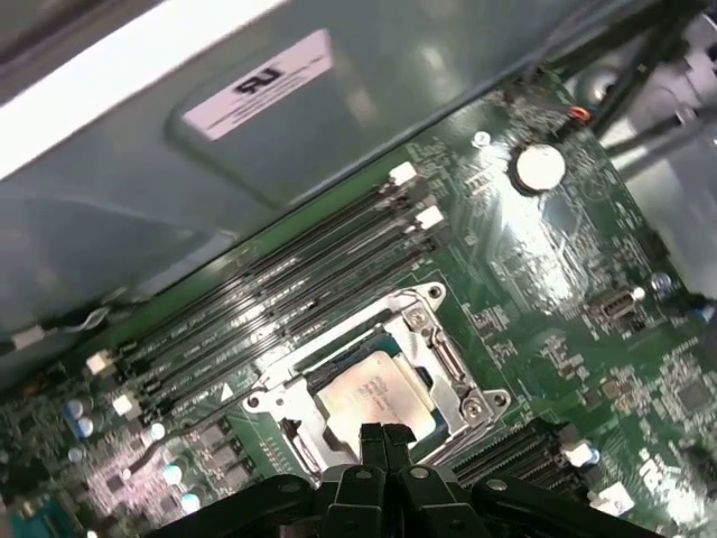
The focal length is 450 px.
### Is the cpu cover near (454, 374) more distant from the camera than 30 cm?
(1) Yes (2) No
(2)

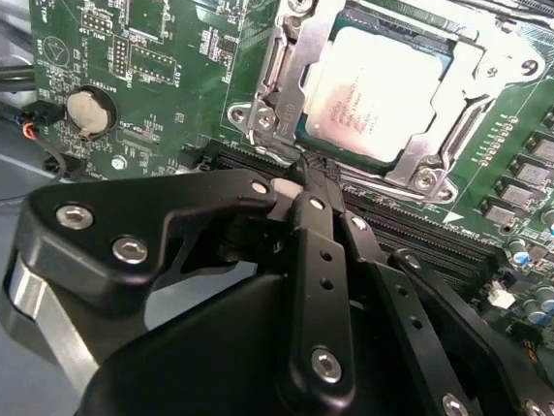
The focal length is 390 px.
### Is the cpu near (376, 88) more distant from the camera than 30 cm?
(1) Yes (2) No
(2)

